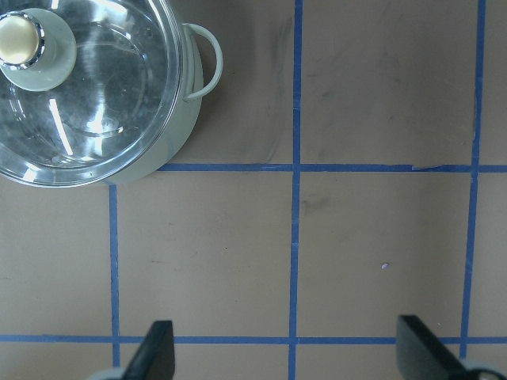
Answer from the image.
If air were blown at the beige knob at 20,41 from the outside inward toward the photo's middle, which way would the beige knob at 20,41 be pushed, right or left?
(A) right
(B) left
Answer:
(A) right
Which side edge, left or right, could the beige knob at 20,41 reach only after the longer sideways trip?
(A) left
(B) right
Answer:
(B) right
